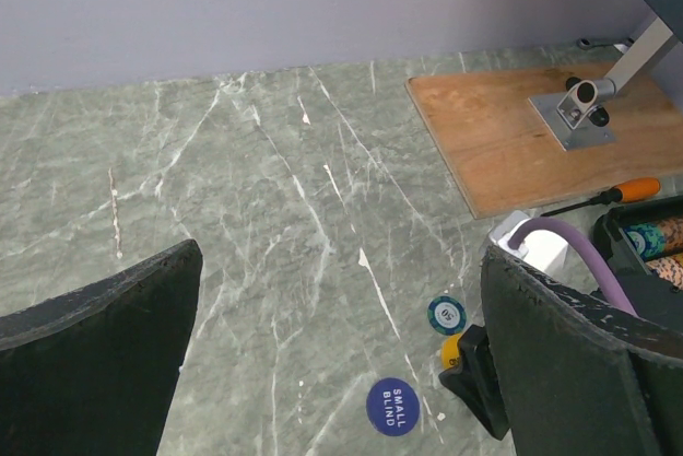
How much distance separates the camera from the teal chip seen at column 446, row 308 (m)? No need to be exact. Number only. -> 0.47
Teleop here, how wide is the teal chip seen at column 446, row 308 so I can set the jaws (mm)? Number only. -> 39
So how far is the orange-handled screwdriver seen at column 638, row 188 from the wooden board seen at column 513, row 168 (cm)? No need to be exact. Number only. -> 17
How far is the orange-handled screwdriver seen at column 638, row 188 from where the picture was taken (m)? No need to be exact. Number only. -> 0.61
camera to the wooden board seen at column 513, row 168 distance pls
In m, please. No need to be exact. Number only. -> 0.59
